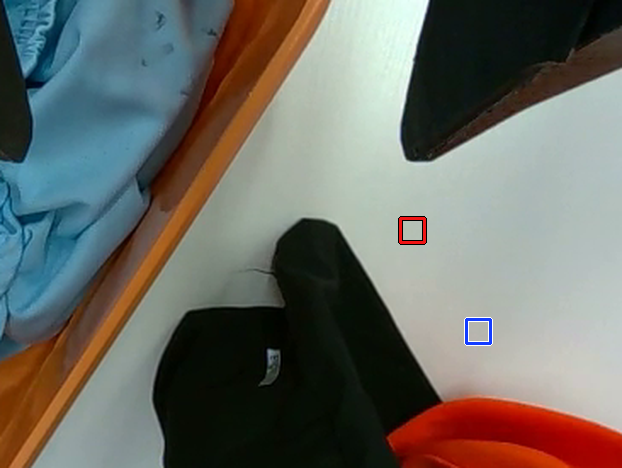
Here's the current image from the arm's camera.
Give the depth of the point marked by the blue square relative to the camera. approximately 465 millimeters
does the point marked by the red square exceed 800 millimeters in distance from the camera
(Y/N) N
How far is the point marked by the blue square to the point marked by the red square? approximately 85 millimeters
